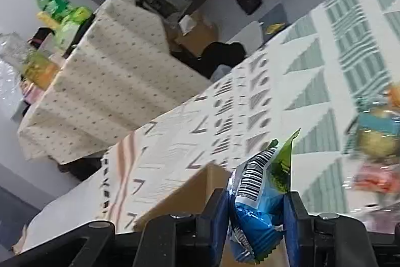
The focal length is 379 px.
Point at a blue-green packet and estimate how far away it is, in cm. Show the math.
Pixel: (261, 179)
Edge pixels: (226, 190), (284, 198)
Size in the image = √((284 - 226)² + (198 - 190)²) = 59 px
True size ≈ 2.1 cm
Distance = focal length · true size / size in the image = 379 · 2.1 / 59 = 13.5 cm
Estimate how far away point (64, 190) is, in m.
1.675
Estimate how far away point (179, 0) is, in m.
3.405
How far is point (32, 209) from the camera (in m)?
1.853
